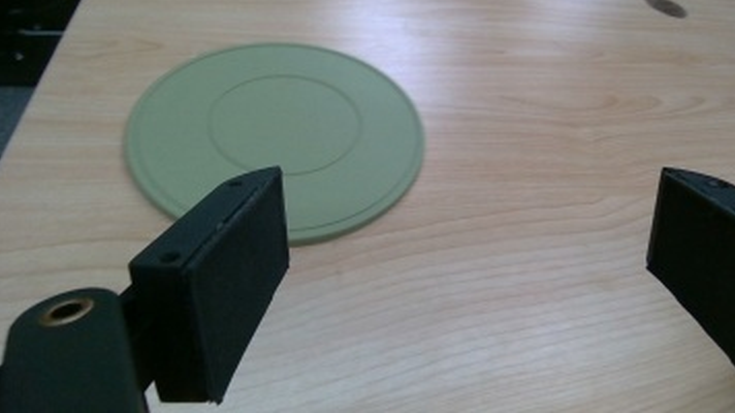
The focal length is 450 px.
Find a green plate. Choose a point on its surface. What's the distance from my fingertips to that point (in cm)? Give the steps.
Where the fingertips would meet: pixel (467, 195), depth: about 11.4 cm
Green plate: pixel (275, 137), depth: about 24.6 cm
Ahead = object depth - fingertip depth = 24.6 - 11.4 = 13.2 cm
Right of the fingertips: about -9.4 cm
Down from the fingertips: about -2.3 cm
Total distance = sqrt(ahead^2 + right^2 + down^2) = sqrt(13.2^2 + (-9.4)^2 + (-2.3)^2) = 16.4 cm
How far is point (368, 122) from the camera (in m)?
0.269
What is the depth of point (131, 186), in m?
0.212
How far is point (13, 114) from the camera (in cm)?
97.8
